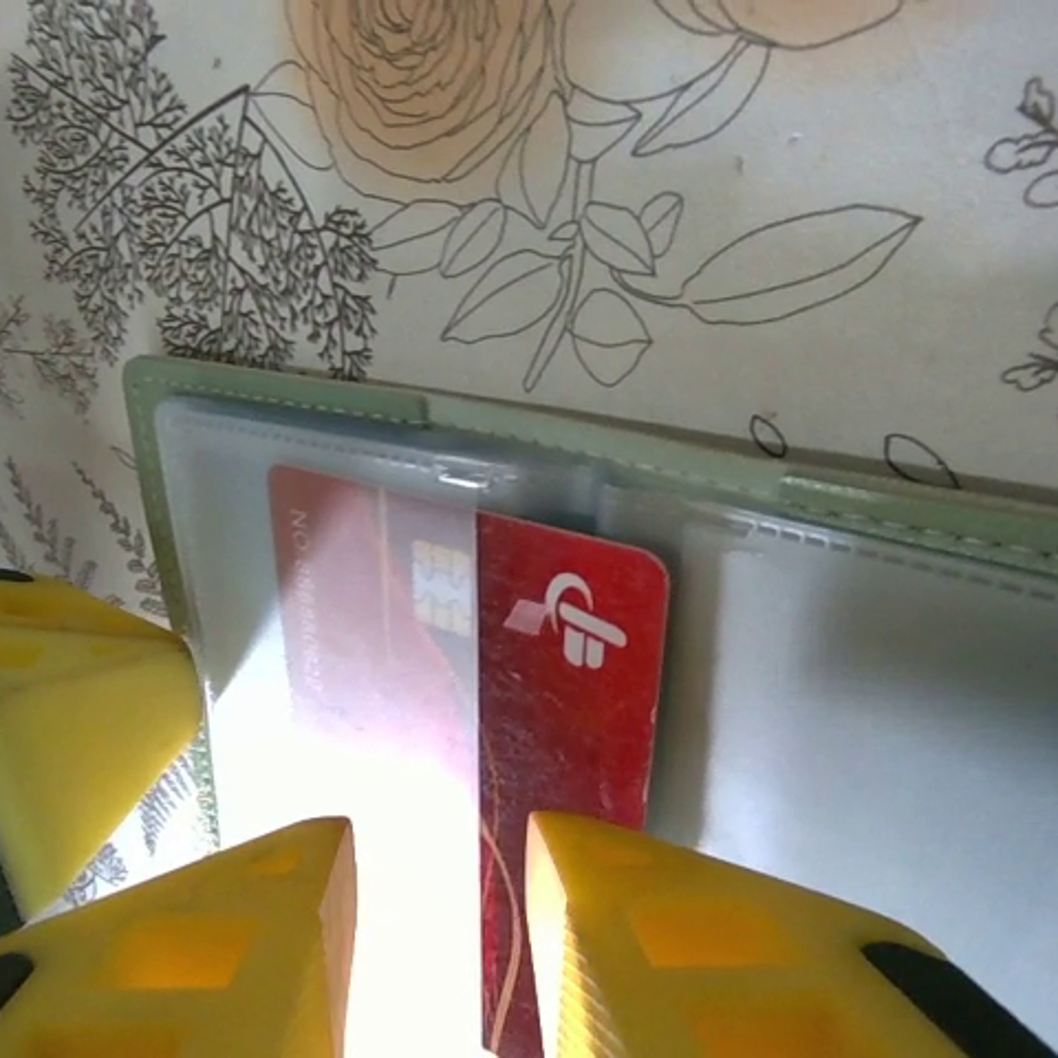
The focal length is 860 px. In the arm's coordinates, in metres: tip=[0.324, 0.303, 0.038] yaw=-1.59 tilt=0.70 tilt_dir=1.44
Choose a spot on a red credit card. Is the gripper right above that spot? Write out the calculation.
Red credit card: at (574, 605)
Where the gripper would land: (532, 777)
Gap right in the picture ≈ 0.005 m
Gap up in the picture ≈ 0.025 m
Picture right, in the arm's axes = (cos(yaw), sin(yaw)) = (cos(-1.59), sin(-1.59)) = (-0.019, -1.000)
Picture up, in the arm's axes = (-sin(yaw), cos(yaw)) = (1.000, -0.019)
Move = gap right * picture right + gap up * picture up = 0.005 * (-0.019, -1.000) + 0.025 * (1.000, -0.019) = (0.025, -0.005) m
New position = tip + move = (0.324, 0.303) + (0.025, -0.005) = (0.349, 0.298) m
Length of the move = sqrt(0.025^2 + (-0.005)^2) = 0.025 m
Lined up (within 0.02 m)? 0.025 >= 0.02, so no
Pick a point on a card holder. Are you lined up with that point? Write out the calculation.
Card holder: at (898, 715)
Where the gripper would land: (532, 777)
Gap right in the picture ≈ 0.037 m
Gap up in the picture ≈ 0.021 m
Picture right, in the arm's axes = (cos(yaw), sin(yaw)) = (cos(-1.59), sin(-1.59)) = (-0.019, -1.000)
Picture up, in the arm's axes = (-sin(yaw), cos(yaw)) = (1.000, -0.019)
Move = gap right * picture right + gap up * picture up = 0.037 * (-0.019, -1.000) + 0.021 * (1.000, -0.019) = (0.020, -0.037) m
New position = tip + move = (0.324, 0.303) + (0.020, -0.037) = (0.344, 0.266) m
Length of the move = sqrt(0.020^2 + (-0.037)^2) = 0.042 m
Lined up (within 0.02 m)? 0.042 >= 0.02, so no
